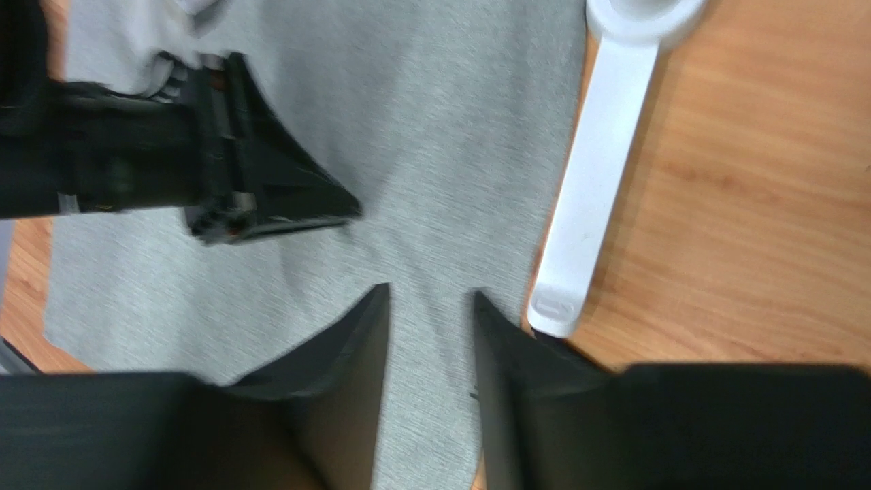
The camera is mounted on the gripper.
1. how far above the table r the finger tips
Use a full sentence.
To bring its tips level with the table, the hand must descend 14.1cm.
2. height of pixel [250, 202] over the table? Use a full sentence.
Pixel [250, 202] is 9.2cm above the table.
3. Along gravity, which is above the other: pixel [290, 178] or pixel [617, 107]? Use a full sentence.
The one that's higher is pixel [290, 178].
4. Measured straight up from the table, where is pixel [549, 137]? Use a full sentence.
Measured up from the table, pixel [549, 137] is at 0.0cm.
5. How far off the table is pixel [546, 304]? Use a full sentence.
Relative to the table, the height of pixel [546, 304] is 2.5cm.
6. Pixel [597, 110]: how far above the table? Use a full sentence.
Measured up from the table, pixel [597, 110] is at 1.8cm.
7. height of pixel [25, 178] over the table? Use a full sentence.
Measured up from the table, pixel [25, 178] is at 17.1cm.
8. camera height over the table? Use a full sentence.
The camera is 27.7cm above the table.
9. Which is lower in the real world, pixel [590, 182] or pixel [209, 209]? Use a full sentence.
The one that's lower is pixel [590, 182].
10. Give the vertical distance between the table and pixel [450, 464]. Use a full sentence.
Measured up from the table, pixel [450, 464] is at 0.0cm.
